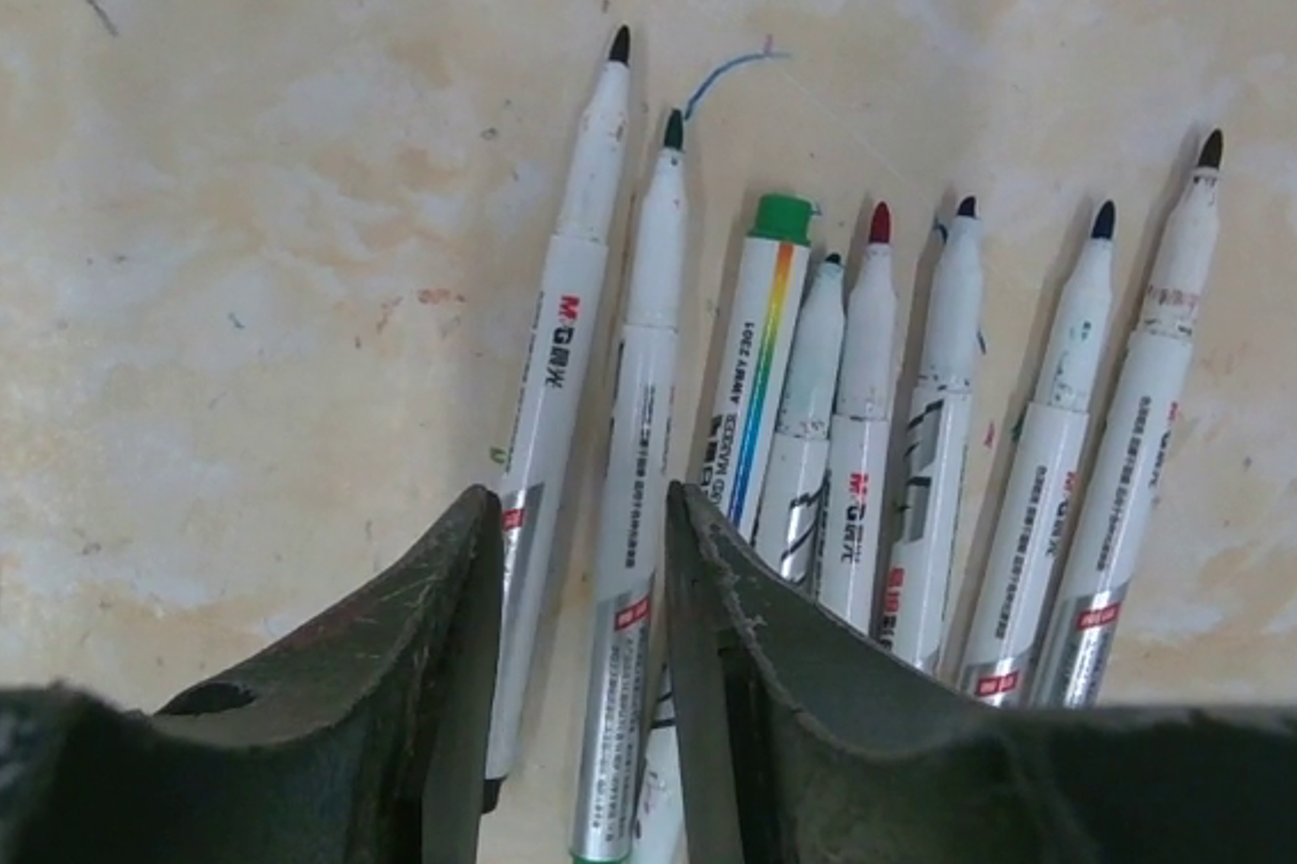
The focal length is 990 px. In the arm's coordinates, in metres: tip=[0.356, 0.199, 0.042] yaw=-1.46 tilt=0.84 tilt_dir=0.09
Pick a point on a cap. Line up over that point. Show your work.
Cap: at (784, 214)
Spot straight below the gripper: (585, 484)
Error right in the image ≈ 0.032 m
Error up in the image ≈ 0.046 m
Image right, in the arm's axes = (cos(yaw), sin(yaw)) = (cos(-1.46), sin(-1.46)) = (0.111, -0.994)
Image up, in the arm's axes = (-sin(yaw), cos(yaw)) = (0.994, 0.111)
Move = error right × image right + error up × image up = 0.032 × (0.111, -0.994) + 0.046 × (0.994, 0.111) = (0.049, -0.027) m
New position = tip + move = (0.356, 0.199) + (0.049, -0.027) = (0.405, 0.172) m
Length of the move = √(0.049² + (-0.027)²) = 0.056 m
Lined up before the move (within 0.02 m)? 0.056 ≥ 0.02, so no
